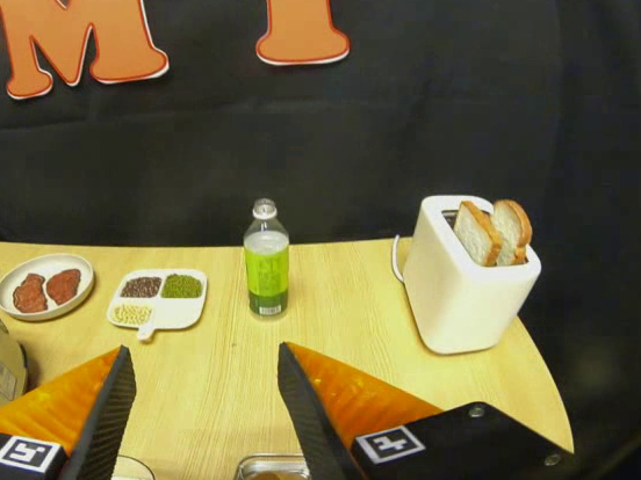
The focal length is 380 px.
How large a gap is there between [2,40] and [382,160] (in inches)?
30.14

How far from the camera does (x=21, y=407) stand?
77 mm

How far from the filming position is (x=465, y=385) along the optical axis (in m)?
0.409

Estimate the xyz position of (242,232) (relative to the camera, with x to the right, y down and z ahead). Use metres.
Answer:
(-0.152, -0.016, 0.714)

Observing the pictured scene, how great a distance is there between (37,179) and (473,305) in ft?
2.695

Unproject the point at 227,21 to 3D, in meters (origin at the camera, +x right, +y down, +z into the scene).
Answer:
(-0.123, -0.388, 0.477)

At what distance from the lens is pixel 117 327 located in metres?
0.486

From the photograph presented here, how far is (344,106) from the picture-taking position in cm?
58.5

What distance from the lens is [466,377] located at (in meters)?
0.421

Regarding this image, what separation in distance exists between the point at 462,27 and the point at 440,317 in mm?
512

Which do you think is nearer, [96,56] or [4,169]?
[96,56]

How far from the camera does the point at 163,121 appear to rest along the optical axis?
56.8 centimetres

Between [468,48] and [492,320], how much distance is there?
48.3cm

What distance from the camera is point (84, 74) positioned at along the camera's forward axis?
0.491m

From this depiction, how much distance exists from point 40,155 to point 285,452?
2.420ft

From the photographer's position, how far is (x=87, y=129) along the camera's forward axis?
1.823 feet

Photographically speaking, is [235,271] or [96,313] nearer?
[96,313]

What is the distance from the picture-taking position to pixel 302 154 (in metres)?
0.630

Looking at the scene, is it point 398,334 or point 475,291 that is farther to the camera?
point 398,334

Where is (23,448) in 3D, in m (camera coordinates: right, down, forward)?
(-0.063, 0.064, 0.056)

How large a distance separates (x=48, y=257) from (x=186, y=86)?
0.476m

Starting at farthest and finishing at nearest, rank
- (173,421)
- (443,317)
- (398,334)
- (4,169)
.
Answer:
1. (4,169)
2. (398,334)
3. (443,317)
4. (173,421)

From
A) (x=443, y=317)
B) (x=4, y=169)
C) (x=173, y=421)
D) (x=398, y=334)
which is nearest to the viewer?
(x=173, y=421)
